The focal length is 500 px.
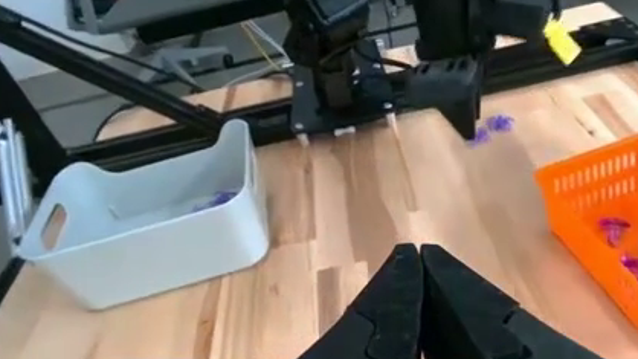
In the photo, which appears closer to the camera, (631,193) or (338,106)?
(631,193)

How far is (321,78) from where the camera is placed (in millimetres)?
573

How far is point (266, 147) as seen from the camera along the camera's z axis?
2.017ft

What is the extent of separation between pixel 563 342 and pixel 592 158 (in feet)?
1.22

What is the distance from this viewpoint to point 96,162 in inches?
26.22

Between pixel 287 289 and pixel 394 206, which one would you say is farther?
pixel 394 206

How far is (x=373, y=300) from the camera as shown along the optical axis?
0.249 feet

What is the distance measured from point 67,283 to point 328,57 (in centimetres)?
33.3

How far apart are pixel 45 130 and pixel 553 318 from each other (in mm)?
581

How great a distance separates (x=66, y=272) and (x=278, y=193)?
206mm

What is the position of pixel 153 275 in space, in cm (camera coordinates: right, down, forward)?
(-14.2, 8.3, 44.7)

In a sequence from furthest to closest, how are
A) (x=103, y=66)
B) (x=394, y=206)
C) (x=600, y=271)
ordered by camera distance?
(x=103, y=66) > (x=394, y=206) > (x=600, y=271)

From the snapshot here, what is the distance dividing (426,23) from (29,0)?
3.25 m

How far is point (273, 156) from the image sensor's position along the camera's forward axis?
0.60 metres

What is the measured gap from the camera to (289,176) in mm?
556

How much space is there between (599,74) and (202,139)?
1.614ft

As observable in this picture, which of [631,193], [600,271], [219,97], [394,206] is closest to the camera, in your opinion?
[600,271]

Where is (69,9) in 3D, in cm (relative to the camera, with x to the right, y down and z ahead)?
(-119.2, -81.6, 251.8)

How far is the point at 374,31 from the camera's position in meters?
2.83

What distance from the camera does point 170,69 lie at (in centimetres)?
288.3

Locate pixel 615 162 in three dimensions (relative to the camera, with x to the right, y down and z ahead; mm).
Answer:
(245, -14, 382)

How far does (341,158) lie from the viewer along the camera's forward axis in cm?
55.9

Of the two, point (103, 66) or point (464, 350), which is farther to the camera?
point (103, 66)
